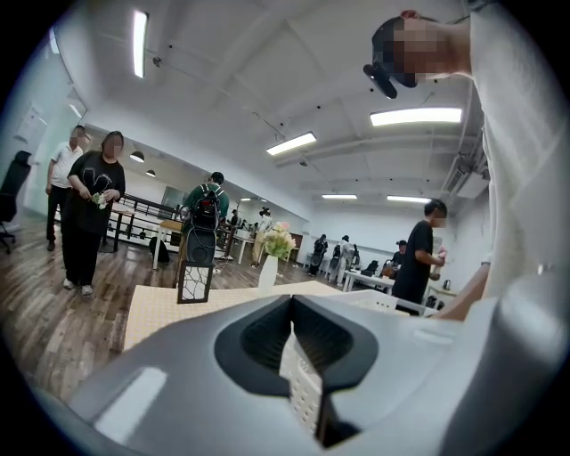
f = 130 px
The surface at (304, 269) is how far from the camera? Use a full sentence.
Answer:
The distance between the lens and the surface at (304, 269) is 4.97 metres.
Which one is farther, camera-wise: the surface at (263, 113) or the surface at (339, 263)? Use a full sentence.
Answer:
In terms of distance to the camera, between the surface at (263, 113) and the surface at (339, 263) the larger belongs to the surface at (339, 263).
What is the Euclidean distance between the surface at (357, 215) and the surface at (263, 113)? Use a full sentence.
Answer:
The segment joining the surface at (357, 215) and the surface at (263, 113) has a length of 4.54 metres.
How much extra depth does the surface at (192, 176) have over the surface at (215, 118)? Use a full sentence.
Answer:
Seen from the camera, the surface at (192, 176) lies further off than the surface at (215, 118) by about 0.89 metres.
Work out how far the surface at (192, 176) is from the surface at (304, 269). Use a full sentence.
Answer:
The surface at (304, 269) lies at a distance from the surface at (192, 176) of about 5.04 metres.
